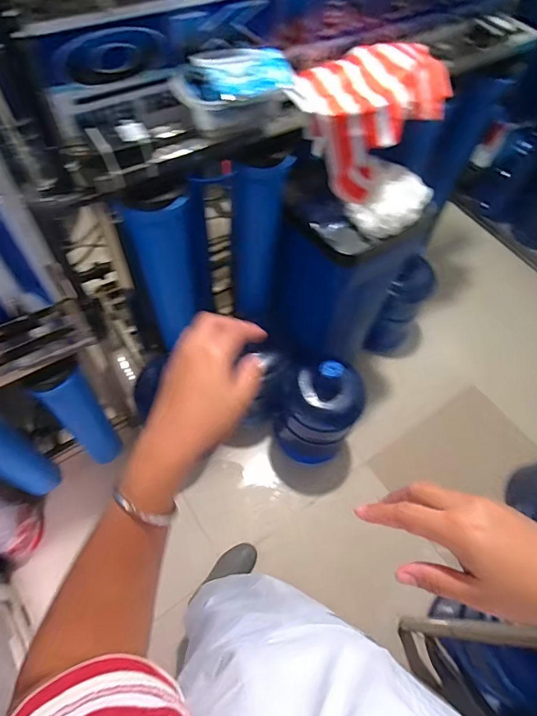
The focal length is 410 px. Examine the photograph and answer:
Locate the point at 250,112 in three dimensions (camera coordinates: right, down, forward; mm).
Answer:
(-31, -413, 692)

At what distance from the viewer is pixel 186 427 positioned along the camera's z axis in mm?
315

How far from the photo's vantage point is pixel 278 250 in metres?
1.038

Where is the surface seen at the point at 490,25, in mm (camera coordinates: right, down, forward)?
(506, -760, 940)

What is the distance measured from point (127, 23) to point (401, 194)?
2.123 feet

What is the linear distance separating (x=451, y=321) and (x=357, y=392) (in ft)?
2.946

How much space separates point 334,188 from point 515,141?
1549mm

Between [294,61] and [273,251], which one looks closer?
[294,61]

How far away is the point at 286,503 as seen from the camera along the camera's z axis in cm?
140.2

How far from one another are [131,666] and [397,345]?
1674 mm

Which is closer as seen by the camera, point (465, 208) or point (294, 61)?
point (294, 61)

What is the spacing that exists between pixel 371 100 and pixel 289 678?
898 millimetres

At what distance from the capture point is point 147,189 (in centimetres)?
68.9

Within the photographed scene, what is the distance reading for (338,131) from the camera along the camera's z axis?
2.631 feet

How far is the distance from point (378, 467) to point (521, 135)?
5.410 ft

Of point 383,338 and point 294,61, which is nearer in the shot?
point 294,61

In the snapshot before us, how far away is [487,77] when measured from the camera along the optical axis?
1.061 m

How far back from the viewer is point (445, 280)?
1.913 m

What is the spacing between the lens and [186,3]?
0.633 m

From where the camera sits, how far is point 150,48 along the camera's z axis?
0.653 meters

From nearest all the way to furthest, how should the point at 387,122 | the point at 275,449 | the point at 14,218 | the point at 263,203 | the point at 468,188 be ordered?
the point at 14,218 < the point at 387,122 < the point at 263,203 < the point at 275,449 < the point at 468,188

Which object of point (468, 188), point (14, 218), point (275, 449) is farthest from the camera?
point (468, 188)

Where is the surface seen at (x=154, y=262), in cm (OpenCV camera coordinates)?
(-23.6, -19.8, 85.4)
